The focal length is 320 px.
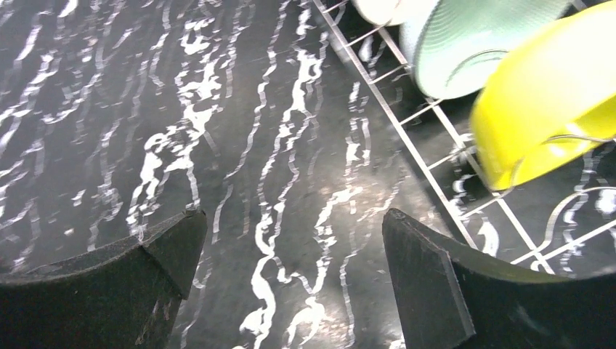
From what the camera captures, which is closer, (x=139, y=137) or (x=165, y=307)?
(x=165, y=307)

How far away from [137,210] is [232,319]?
0.459 ft

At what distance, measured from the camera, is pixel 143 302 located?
0.303 ft

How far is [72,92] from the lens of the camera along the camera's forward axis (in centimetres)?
35.3

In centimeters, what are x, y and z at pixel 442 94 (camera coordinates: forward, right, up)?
(22.9, 9.7, 6.1)

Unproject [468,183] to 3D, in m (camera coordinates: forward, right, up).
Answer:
(0.251, 0.128, -0.005)

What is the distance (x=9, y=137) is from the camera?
1.166ft

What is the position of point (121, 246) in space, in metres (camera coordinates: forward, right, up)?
(0.094, -0.056, -0.021)

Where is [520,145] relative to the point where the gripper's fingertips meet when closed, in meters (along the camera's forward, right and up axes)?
(0.012, 0.117, 0.034)

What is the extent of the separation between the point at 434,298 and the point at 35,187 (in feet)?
1.342

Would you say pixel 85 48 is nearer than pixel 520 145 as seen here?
No

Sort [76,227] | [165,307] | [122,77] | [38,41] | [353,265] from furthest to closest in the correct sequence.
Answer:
[38,41] → [122,77] → [76,227] → [353,265] → [165,307]

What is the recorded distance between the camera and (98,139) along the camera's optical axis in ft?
1.086

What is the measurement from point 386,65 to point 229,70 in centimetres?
15.4

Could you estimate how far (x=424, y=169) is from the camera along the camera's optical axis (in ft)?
0.855

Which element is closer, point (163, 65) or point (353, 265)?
point (353, 265)

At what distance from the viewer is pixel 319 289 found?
25.6 centimetres

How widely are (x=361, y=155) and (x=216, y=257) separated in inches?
6.10

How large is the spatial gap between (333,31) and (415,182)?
0.166 m

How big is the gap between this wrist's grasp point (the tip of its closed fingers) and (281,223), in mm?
127

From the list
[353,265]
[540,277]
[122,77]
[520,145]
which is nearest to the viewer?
[540,277]

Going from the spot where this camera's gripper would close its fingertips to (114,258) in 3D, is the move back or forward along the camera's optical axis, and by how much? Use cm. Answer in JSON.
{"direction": "back", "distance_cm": 6.6}

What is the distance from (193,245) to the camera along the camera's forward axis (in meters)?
0.133

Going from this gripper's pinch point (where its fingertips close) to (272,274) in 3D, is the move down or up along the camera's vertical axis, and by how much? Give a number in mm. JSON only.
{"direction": "down", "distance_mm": 64}

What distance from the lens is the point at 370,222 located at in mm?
260

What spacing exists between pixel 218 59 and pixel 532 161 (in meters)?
0.295

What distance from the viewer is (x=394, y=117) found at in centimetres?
27.5
